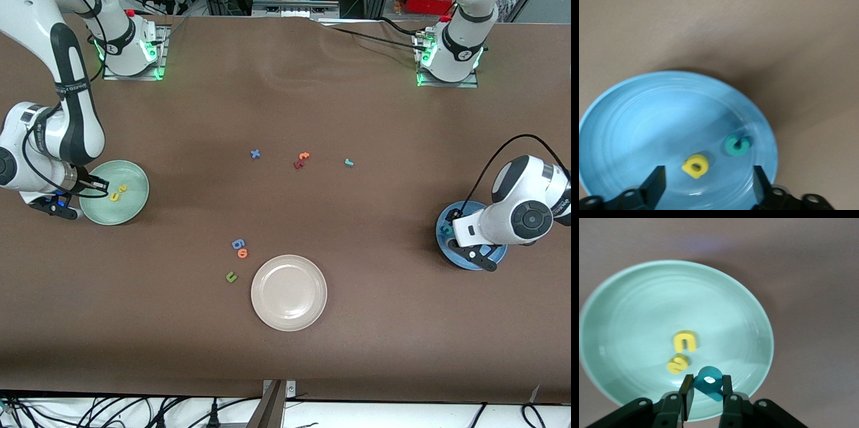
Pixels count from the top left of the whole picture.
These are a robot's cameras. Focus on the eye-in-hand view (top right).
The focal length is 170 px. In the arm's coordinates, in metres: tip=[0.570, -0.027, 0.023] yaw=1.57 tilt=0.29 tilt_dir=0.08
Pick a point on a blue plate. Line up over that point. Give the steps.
Blue plate: pixel (645, 118)
Going straight down, the gripper lands at: (710, 155)
Gap right in the image ≈ -0.065 m
Gap up in the image ≈ 0.046 m
Image right, in the arm's axes = (cos(yaw), sin(yaw)) = (cos(1.57), sin(1.57)) = (0.001, 1.000)
Image up, in the arm's axes = (-sin(yaw), cos(yaw)) = (-1.000, 0.001)
Move = gap right × image right + gap up × image up = -0.065 × (0.001, 1.000) + 0.046 × (-1.000, 0.001) = (-0.046, -0.065) m
Target = tip + move = (0.570, -0.027) + (-0.046, -0.065) = (0.524, -0.092) m
Length of the move = √((-0.046)² + (-0.065)²) = 0.080 m
Lined up already (within 0.02 m)? 0.080 ≥ 0.02, so no
